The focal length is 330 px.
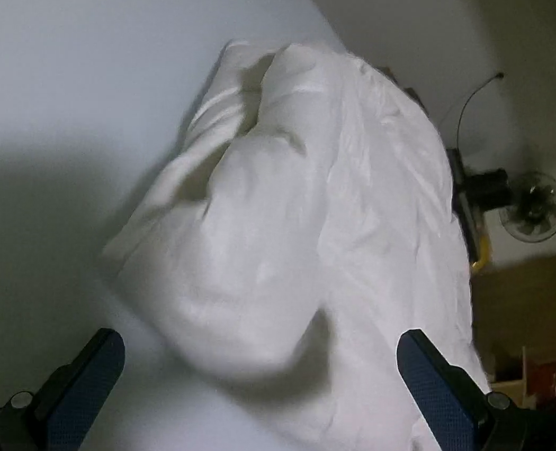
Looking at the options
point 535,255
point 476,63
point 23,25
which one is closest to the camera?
point 23,25

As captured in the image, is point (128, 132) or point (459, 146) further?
point (459, 146)

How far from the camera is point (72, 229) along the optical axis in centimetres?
9.4

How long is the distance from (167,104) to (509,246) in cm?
268.8

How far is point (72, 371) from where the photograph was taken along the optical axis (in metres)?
0.067

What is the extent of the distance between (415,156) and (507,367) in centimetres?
199.6

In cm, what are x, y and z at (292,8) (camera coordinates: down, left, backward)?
(-24.7, -2.0, -31.3)

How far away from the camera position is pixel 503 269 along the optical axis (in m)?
2.204

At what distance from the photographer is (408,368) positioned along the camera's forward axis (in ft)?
0.310

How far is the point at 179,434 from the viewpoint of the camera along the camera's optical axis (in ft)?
0.354

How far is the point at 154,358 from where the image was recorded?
11.1 cm

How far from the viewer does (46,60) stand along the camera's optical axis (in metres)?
0.088

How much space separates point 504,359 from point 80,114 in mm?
2335

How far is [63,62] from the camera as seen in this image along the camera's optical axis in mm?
94

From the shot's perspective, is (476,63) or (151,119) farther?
(476,63)

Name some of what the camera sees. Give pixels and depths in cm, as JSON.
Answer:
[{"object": "fan", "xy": [532, 204], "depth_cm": 140.8}]

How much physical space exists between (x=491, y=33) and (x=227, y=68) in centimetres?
180.4

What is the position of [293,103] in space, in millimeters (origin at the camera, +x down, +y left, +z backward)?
(-53, -7, -135)
